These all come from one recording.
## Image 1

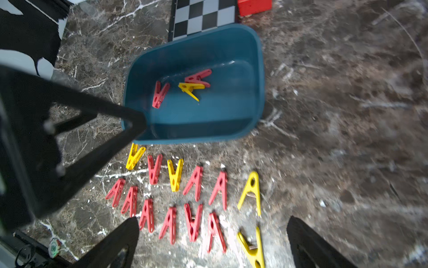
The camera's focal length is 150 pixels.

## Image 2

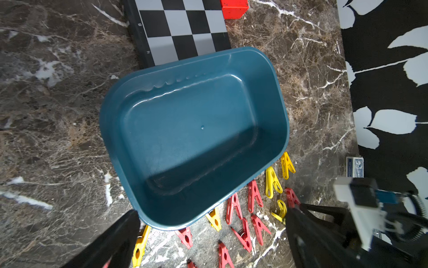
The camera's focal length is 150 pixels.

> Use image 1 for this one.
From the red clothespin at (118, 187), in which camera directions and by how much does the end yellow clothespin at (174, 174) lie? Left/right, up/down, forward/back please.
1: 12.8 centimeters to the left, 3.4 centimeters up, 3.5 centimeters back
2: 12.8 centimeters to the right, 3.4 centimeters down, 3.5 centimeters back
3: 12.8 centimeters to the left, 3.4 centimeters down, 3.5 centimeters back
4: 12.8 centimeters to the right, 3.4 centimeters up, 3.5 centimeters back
4
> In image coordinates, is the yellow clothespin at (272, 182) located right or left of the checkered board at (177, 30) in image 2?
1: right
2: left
1
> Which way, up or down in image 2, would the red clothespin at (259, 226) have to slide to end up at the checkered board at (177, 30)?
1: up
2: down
1
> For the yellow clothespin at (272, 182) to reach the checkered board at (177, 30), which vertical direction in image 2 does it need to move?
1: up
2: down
1
